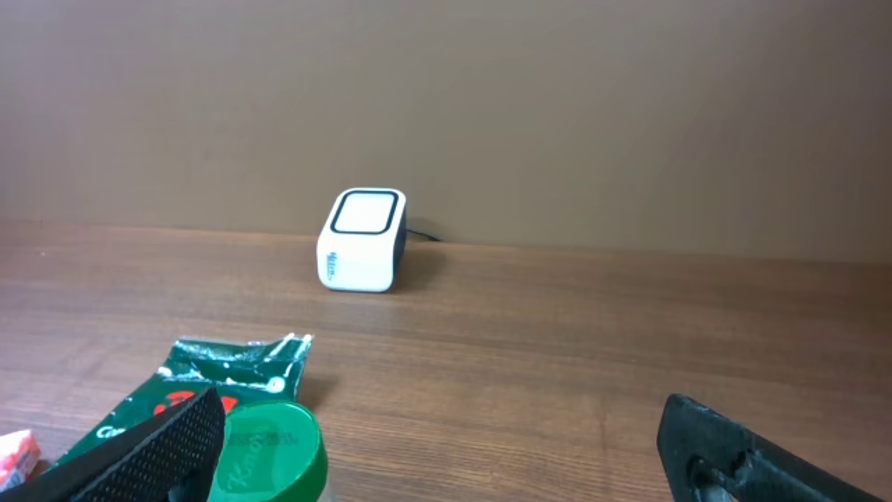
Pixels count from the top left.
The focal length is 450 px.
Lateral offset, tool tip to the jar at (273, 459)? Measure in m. My estimate is 0.060m left.
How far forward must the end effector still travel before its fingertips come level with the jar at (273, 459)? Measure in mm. 43mm from the fingertips.
